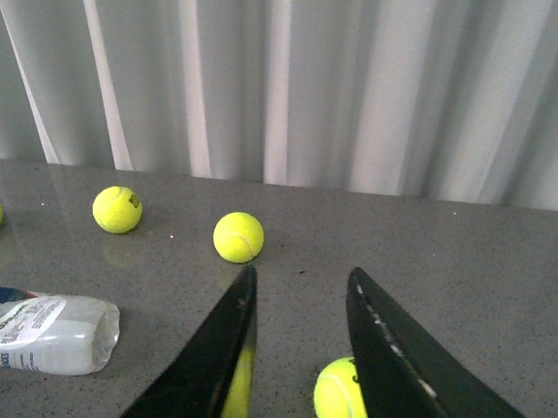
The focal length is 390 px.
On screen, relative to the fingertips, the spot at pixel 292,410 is lower.
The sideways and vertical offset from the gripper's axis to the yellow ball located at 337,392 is 5.3 cm right and 23.2 cm down.
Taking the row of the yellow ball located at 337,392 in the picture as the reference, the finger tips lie above it.
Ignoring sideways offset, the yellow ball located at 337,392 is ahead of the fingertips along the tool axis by 11.4 cm.
